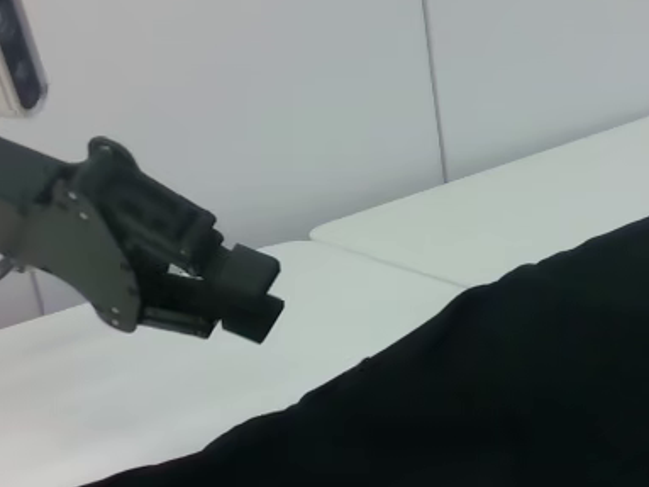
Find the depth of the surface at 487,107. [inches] 39.4 inches
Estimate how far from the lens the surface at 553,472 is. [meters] 0.447 meters
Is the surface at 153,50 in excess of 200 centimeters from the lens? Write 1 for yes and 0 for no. 0
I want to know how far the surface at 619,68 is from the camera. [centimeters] 107.2 centimeters
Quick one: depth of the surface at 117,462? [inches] 20.8 inches
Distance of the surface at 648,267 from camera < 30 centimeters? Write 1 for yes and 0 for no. 0
